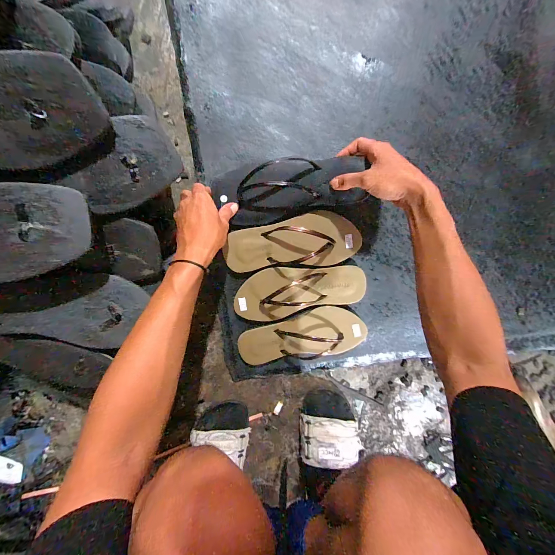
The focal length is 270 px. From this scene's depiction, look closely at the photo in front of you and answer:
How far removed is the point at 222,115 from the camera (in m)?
0.445

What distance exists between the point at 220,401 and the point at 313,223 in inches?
15.38

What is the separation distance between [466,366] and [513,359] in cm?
32.6

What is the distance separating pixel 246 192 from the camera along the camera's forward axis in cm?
43.1

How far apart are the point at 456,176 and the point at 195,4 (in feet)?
1.677

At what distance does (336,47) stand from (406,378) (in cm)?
60.6

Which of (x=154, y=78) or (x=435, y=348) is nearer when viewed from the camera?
(x=435, y=348)

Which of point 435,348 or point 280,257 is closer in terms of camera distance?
point 435,348

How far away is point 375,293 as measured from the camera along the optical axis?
0.506 metres

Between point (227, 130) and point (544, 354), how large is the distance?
0.726m

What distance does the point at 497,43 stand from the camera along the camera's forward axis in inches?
17.00

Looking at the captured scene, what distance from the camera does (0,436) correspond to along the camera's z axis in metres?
0.486

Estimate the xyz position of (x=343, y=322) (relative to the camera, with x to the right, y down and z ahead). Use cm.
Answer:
(12.4, 8.3, 49.5)

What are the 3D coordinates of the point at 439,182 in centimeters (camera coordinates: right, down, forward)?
(28.4, -16.8, 46.8)

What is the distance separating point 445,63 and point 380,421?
25.95 inches

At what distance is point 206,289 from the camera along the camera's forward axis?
483 mm

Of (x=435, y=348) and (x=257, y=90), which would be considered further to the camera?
(x=257, y=90)

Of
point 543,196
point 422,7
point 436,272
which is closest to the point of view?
point 436,272

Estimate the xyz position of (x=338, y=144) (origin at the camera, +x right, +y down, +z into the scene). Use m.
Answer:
(0.102, -0.222, 0.444)

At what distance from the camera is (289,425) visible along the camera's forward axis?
545 mm

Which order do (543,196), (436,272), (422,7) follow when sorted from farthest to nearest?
(543,196) → (422,7) → (436,272)

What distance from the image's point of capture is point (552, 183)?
1.584 ft

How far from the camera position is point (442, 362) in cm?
33.1
